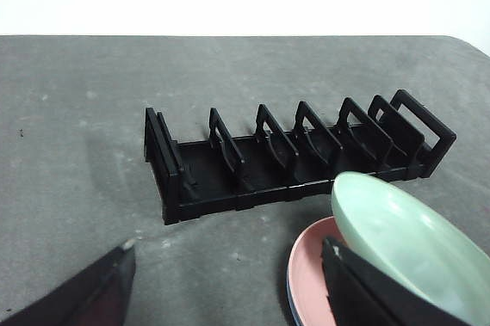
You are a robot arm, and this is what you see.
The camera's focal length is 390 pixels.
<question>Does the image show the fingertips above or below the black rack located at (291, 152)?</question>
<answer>below</answer>
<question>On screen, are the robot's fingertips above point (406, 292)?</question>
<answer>yes</answer>
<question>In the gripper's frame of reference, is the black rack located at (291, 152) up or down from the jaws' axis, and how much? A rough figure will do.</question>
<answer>down: 85 millimetres</answer>
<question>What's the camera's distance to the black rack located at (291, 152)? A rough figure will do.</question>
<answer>approx. 461 millimetres</answer>
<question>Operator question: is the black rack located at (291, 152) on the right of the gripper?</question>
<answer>yes</answer>
